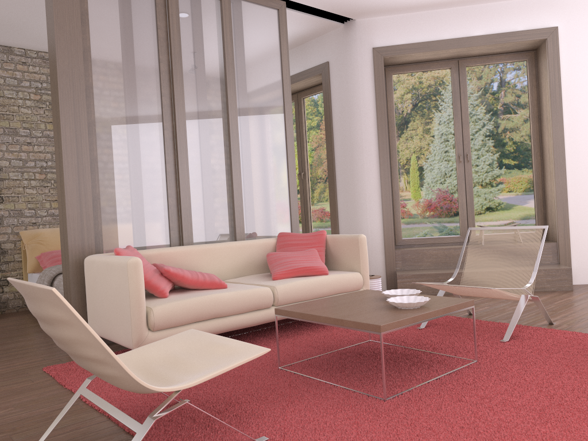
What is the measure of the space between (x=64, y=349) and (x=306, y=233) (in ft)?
10.1

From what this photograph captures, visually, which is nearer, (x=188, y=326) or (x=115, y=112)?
(x=188, y=326)

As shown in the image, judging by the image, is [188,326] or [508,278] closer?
[188,326]

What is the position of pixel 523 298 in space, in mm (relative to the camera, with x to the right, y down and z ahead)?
(1650, 562, 3653)

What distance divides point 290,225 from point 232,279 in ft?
3.67

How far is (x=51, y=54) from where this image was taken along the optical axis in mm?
3962

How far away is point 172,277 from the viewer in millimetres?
3670

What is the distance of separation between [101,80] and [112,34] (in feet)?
1.38

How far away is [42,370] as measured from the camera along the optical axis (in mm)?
3489

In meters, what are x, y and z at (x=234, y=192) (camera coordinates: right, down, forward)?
(-0.57, -0.27, 4.88)

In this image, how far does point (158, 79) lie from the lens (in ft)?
14.9

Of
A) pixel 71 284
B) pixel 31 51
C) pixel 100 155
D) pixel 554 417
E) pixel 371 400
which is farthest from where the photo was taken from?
pixel 31 51

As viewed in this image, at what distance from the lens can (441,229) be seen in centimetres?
628

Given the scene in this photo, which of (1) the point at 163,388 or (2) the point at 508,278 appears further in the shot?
(2) the point at 508,278

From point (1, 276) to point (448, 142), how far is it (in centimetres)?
564

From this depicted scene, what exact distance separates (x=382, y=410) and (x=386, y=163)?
3993mm

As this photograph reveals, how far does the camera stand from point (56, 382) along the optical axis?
10.5 feet

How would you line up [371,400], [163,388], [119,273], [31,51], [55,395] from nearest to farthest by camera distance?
[163,388]
[371,400]
[55,395]
[119,273]
[31,51]

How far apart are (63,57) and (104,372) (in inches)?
115

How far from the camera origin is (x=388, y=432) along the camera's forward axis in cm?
214

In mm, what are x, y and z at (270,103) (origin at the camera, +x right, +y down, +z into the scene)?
(-238, -1203, 5217)

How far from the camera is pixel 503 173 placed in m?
6.15

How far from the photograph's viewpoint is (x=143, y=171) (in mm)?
4414
